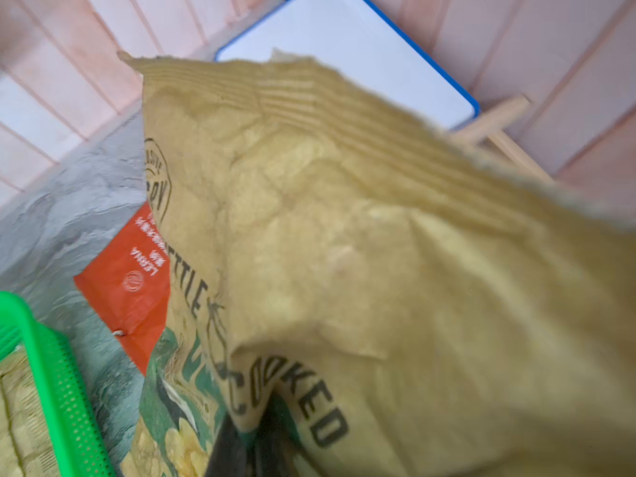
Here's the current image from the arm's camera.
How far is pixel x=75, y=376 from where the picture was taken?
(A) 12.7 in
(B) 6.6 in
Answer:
A
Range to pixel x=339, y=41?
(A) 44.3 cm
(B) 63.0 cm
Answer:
A
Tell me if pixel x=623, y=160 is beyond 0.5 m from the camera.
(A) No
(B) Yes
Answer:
A
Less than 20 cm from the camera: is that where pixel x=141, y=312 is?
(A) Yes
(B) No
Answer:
B
